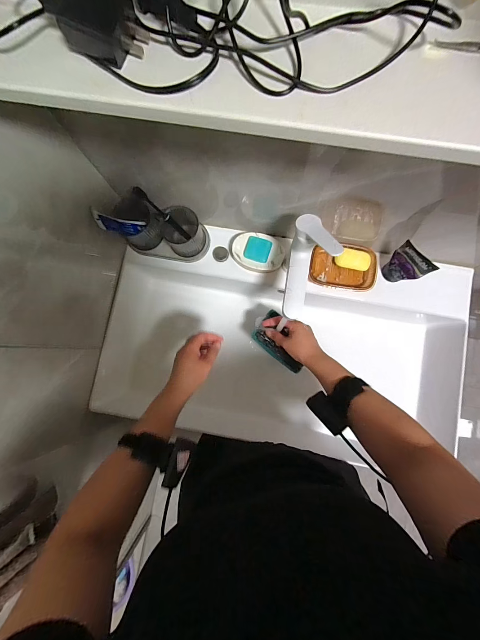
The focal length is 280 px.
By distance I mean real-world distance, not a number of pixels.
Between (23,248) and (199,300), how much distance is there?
1.382 ft

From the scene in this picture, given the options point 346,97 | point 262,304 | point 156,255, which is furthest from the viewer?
point 262,304

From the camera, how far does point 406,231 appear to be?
0.568 m

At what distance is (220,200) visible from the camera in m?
0.674

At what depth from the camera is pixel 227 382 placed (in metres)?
0.763

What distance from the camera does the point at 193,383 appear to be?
475mm

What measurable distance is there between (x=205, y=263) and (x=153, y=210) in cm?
16.0

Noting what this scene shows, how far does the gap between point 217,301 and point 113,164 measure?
1.271 ft

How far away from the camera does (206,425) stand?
0.753 metres

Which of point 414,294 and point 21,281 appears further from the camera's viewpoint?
point 414,294

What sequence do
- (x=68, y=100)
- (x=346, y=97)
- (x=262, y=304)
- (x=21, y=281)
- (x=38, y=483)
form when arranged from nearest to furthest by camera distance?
1. (x=346, y=97)
2. (x=68, y=100)
3. (x=21, y=281)
4. (x=38, y=483)
5. (x=262, y=304)

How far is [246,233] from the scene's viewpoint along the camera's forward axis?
63.6 cm

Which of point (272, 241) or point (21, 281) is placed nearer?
point (21, 281)

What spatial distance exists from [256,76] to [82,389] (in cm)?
63.0

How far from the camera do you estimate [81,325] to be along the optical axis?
561 mm

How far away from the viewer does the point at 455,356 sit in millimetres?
630

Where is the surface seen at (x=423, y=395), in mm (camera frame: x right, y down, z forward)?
(451, 187, 690)

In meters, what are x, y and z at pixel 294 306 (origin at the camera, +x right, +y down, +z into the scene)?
(0.098, -0.025, 0.506)

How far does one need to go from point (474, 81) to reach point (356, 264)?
441 mm

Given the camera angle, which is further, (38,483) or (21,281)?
(38,483)

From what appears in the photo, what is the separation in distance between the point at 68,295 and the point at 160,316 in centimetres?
26.6

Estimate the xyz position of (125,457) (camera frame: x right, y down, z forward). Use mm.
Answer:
(-159, 191, 388)

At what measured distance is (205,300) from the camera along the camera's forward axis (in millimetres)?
766
